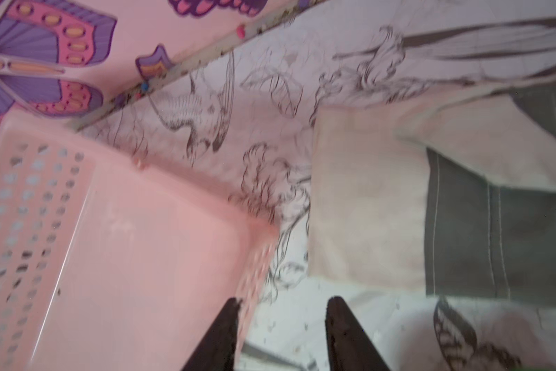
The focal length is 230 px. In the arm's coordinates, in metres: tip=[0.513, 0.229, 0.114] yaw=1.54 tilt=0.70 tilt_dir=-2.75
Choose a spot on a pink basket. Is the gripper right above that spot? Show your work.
Pink basket: pixel (106, 256)
Where the gripper would land: (323, 269)
Offset right in the image ≈ -0.240 m
Offset up in the image ≈ -0.005 m, ignoring height (the point only appears above the landing spot because of the viewpoint)
Image right, in the arm's axes = (cos(yaw), sin(yaw)) = (cos(1.54), sin(1.54)) = (0.031, 1.000)
Image up, in the arm's axes = (-sin(yaw), cos(yaw)) = (-1.000, 0.031)
Move = offset right × image right + offset up × image up = -0.240 × (0.031, 1.000) + (-0.005) × (-1.000, 0.031) = (-0.002, -0.240) m
Goal = tip + move = (0.513, 0.229) + (-0.002, -0.240) = (0.511, -0.011) m
Length of the move = √((-0.002)² + (-0.240)²) = 0.240 m
Lined up (within 0.02 m)? 0.240 ≥ 0.02, so no
